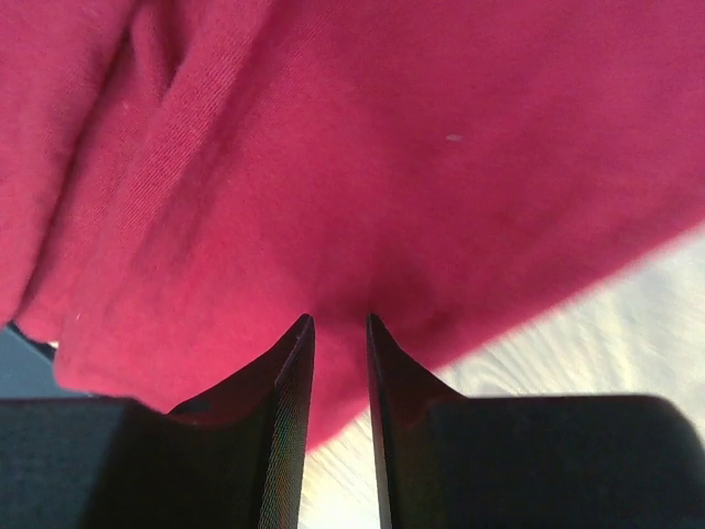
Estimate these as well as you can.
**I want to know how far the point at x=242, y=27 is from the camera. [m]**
0.102 m

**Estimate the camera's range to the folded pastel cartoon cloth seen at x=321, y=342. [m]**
folded pastel cartoon cloth not visible

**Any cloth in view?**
yes

